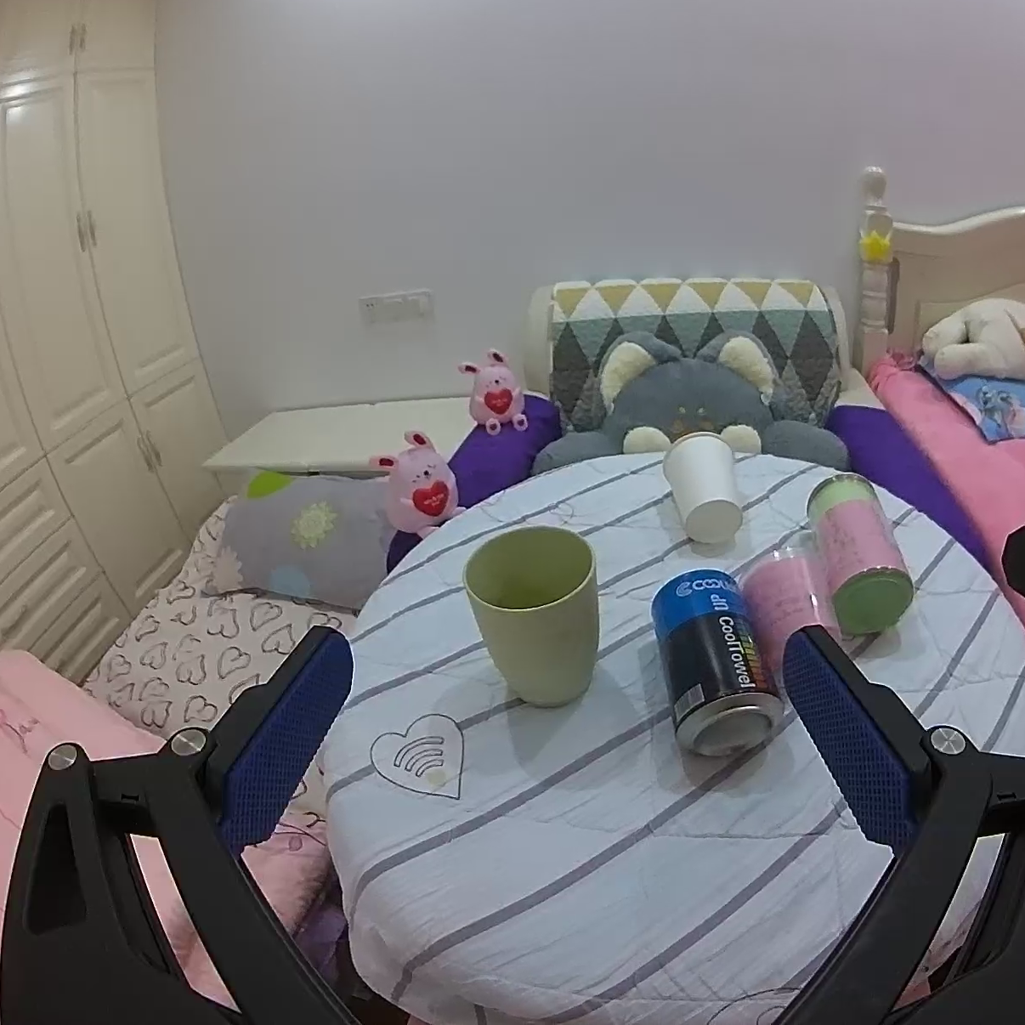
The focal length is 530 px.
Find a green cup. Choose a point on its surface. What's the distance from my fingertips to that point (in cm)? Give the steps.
Where the fingertips would meet: pixel (563, 614), depth ≈ 13.1 cm
Green cup: pixel (530, 581), depth ≈ 34.1 cm
Ahead = object depth − fingertip depth = 34.1 − 13.1 = 21.0 cm
Right of the fingertips ≈ -2.2 cm
Down from the fingertips ≈ 3.3 cm
Straight-line distance = √(ahead² + right² + down²) = √(21.0² + (-2.2)² + 3.3²) = 21.4 cm
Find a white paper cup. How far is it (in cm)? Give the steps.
Location: (700, 462)
Edge pixels: (673, 493), (735, 484)
Apparent span = √((735 − 673)² + (493 − 484)²) = 63 px
True span ≈ 5.7 cm
Distance from the camera = focal length × true span ÷ apparent span = 530 × 5.7 ÷ 63 = 48.0 cm
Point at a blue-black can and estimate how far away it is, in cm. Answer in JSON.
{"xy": [724, 697], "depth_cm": 25.3}
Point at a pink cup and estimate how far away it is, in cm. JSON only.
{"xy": [785, 589], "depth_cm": 32.2}
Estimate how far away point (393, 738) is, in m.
0.307
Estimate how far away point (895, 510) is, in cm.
46.0
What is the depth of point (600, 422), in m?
1.122
